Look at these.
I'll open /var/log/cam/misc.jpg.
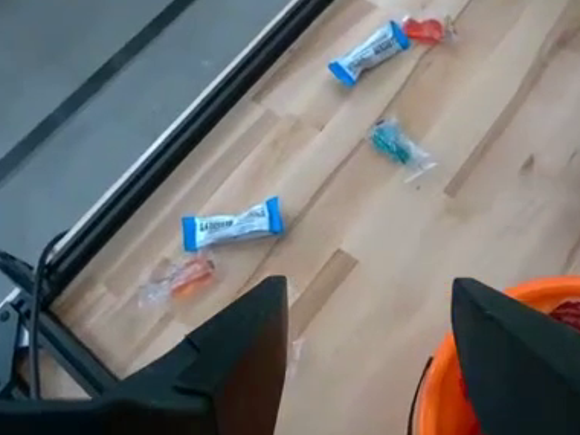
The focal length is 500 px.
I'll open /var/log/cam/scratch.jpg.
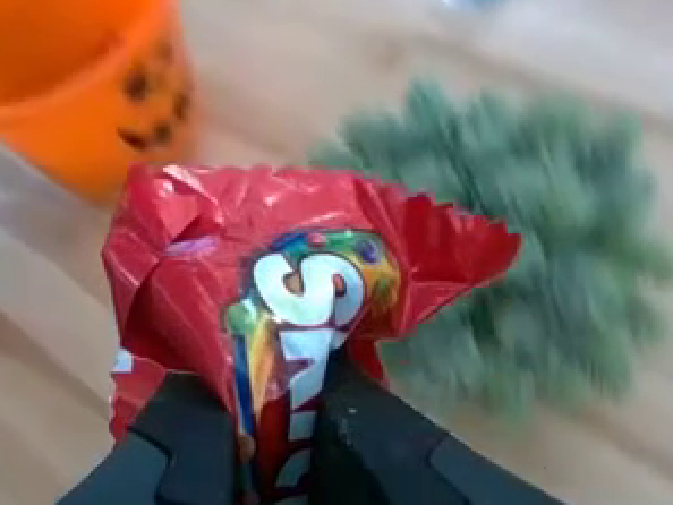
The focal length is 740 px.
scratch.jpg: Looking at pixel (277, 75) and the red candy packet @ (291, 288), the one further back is pixel (277, 75).
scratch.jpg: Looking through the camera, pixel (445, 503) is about 64 millimetres away.
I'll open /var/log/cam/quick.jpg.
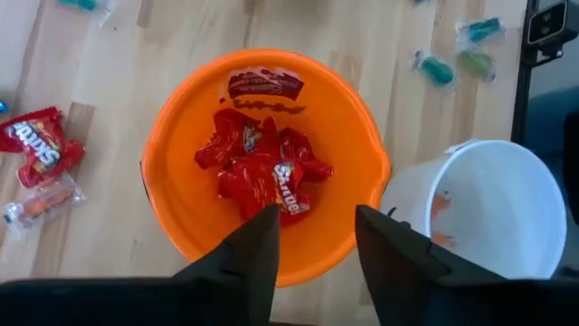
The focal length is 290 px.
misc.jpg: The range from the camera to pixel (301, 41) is 534 millimetres.
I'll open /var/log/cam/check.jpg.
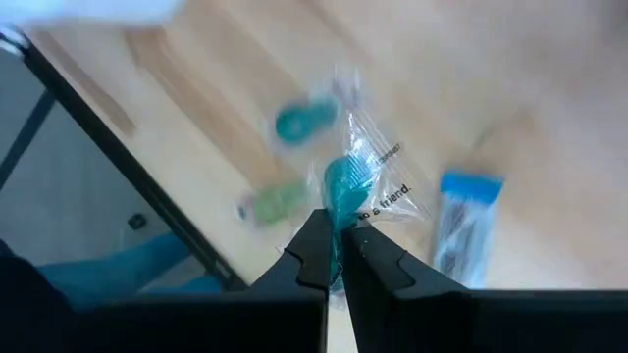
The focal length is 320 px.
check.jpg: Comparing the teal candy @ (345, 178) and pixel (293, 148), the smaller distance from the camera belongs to the teal candy @ (345, 178).
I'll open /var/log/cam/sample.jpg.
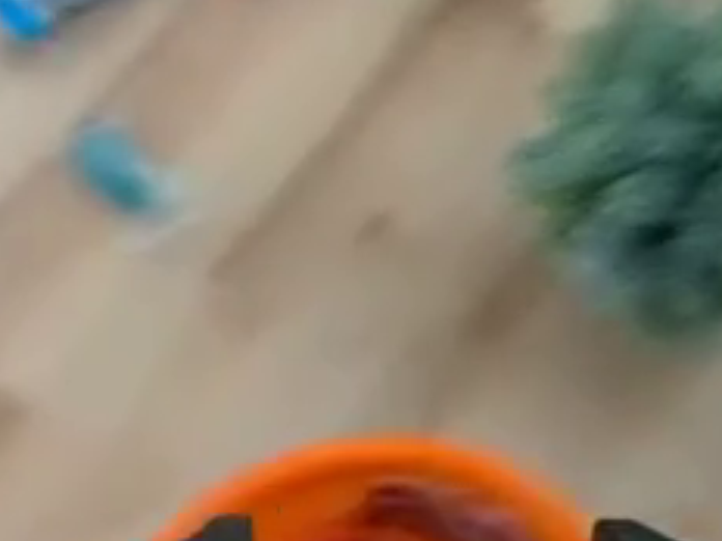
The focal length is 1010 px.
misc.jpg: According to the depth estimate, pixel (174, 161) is 499 millimetres from the camera.
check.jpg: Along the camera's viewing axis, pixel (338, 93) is 208 millimetres out.
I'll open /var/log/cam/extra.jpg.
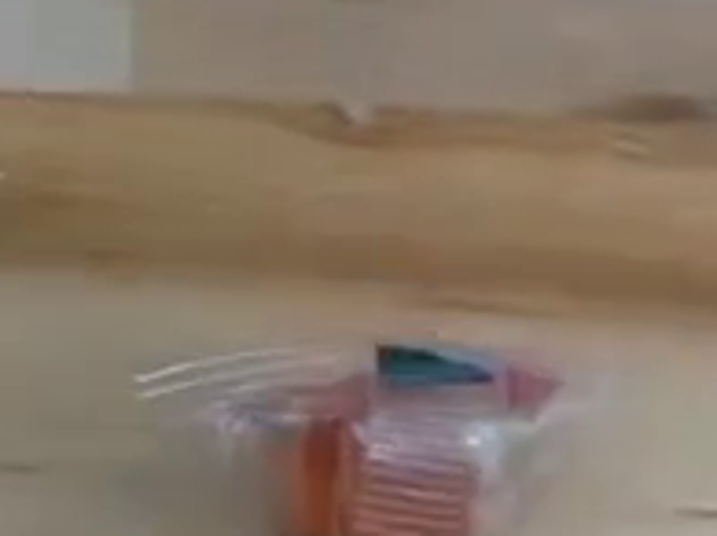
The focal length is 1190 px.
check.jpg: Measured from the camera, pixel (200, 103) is 238 millimetres away.
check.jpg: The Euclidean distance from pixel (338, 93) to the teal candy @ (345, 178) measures 120 millimetres.
